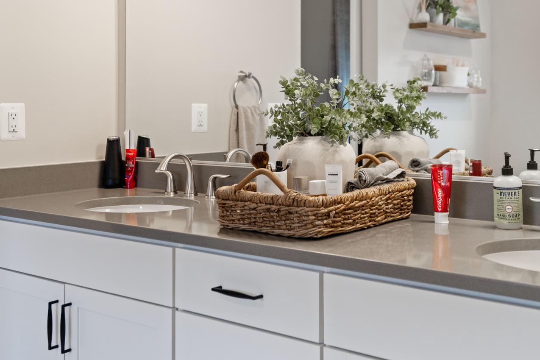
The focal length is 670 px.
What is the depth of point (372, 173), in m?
1.708
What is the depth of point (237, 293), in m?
1.526
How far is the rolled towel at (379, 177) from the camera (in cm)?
175.0
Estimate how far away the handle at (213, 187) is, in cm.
221.3
